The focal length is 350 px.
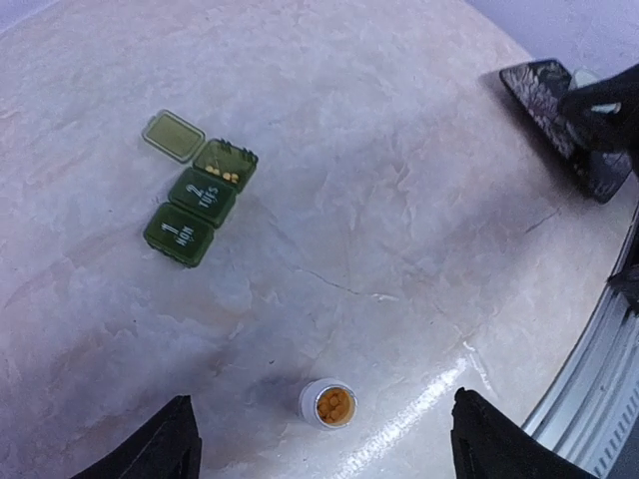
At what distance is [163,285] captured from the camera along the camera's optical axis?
21.2 cm

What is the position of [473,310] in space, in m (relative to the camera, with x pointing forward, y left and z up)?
(0.243, -0.114, -0.053)

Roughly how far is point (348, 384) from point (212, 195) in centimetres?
14.7

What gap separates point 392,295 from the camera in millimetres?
237

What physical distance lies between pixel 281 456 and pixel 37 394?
0.167 metres

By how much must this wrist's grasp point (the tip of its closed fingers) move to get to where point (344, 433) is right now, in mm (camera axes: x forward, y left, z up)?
(102, -14, -69)

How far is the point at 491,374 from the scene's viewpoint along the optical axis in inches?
8.89

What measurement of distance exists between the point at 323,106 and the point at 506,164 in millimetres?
186

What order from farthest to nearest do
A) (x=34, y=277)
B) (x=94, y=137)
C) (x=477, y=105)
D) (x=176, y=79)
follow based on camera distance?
1. (x=477, y=105)
2. (x=176, y=79)
3. (x=94, y=137)
4. (x=34, y=277)

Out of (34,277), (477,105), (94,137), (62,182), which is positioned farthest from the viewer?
(477,105)

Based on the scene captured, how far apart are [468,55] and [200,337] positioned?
433 millimetres

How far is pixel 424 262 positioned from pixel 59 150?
1.021ft

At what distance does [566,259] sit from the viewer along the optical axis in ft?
0.921

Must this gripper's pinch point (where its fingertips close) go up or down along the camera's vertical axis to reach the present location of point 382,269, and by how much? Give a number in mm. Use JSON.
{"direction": "up", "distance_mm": 30}

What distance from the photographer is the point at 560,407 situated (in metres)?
0.222

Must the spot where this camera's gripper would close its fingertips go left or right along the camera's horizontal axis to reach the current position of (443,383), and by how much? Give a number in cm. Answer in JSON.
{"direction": "right", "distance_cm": 8.3}

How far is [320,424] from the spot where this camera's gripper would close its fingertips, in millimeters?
72

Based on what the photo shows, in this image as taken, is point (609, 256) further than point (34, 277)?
Yes

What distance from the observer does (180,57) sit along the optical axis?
293mm

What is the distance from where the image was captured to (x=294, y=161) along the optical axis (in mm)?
266

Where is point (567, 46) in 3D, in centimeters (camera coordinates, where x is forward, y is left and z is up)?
(42.5, -41.3, 32.4)

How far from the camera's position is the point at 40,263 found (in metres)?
0.198

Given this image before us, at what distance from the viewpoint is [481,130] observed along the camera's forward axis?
1.059 feet

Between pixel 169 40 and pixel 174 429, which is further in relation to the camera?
pixel 169 40

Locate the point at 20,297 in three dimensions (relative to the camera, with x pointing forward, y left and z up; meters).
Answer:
(0.185, 0.214, -0.041)

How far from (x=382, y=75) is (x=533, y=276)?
0.240 meters
